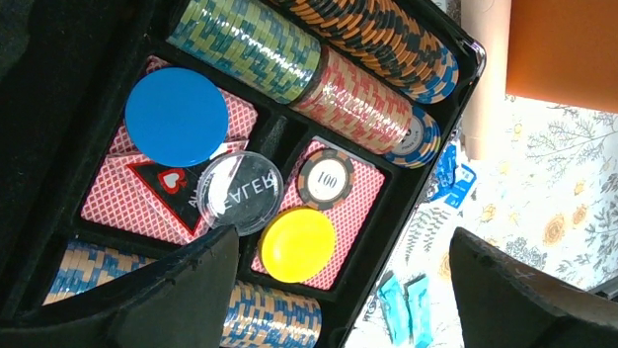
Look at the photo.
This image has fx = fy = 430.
(1) Counting the chip near (325, 181) and the blue disc, how many lie further left in the image than the blue disc: none or one? Format: JSON
Solution: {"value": "none"}
(2) Suppose someone exchanges the positions of the blue disc and the chip near (325, 181); where would the blue disc sit relative to the chip near (325, 181) in the photo, left or right? Format: JSON
Solution: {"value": "right"}
